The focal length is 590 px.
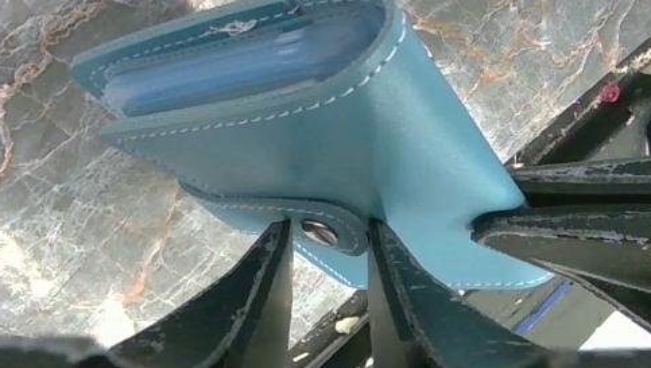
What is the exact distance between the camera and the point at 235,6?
0.352 ft

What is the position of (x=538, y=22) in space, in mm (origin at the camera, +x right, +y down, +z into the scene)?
(84, -64, 226)

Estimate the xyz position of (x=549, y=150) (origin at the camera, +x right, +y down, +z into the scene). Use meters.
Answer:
(0.106, -0.016, 0.274)

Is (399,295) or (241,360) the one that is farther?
(399,295)

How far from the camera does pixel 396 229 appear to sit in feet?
0.45

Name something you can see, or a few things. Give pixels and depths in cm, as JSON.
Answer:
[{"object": "little snap strap", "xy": [275, 213], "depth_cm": 13.9}, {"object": "card holder", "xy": [295, 108], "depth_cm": 9.5}]

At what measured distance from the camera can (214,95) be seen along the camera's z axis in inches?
4.34

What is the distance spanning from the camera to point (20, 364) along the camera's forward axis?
0.03 m

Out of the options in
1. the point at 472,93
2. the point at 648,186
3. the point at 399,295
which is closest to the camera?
the point at 399,295

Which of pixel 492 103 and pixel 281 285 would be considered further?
pixel 492 103

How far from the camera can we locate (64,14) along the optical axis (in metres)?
0.14

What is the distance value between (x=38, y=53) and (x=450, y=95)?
10.2cm

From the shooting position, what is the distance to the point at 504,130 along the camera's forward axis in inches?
9.38

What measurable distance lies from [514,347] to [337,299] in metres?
0.15

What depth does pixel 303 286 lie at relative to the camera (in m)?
0.21

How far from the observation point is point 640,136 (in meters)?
0.29

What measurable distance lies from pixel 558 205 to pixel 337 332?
14.1 cm

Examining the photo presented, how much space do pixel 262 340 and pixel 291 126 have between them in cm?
3.6
